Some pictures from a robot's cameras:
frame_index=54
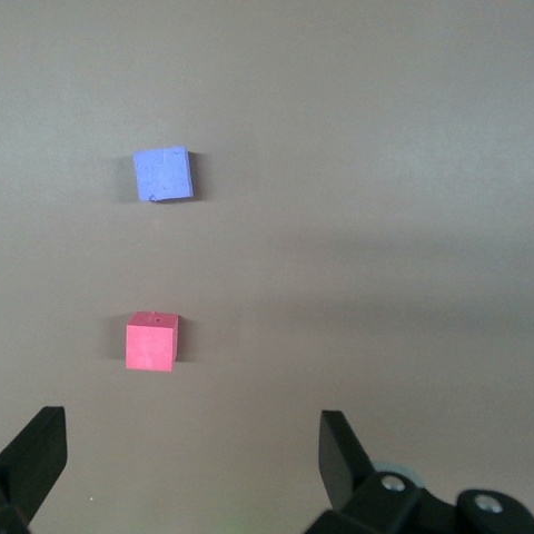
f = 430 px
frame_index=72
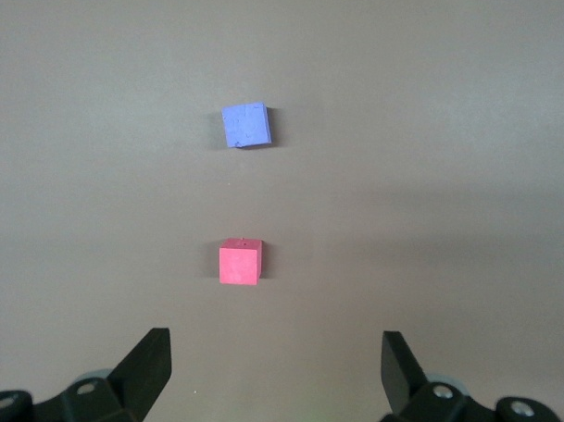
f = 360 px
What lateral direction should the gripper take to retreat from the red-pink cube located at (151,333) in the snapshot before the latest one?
right
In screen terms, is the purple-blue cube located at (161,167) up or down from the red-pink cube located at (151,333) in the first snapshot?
up
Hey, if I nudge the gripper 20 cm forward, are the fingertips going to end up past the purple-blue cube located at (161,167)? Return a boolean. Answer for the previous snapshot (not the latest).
false
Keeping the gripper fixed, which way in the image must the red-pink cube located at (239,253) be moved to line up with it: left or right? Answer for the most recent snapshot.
right
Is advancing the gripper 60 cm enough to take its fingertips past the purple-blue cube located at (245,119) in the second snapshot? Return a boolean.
true
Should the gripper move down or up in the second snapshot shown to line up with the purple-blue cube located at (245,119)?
up
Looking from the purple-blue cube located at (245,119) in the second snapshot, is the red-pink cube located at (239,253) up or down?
down
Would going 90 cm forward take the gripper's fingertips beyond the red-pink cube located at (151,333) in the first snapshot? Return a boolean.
true
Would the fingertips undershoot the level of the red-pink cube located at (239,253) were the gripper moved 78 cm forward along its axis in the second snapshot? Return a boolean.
false
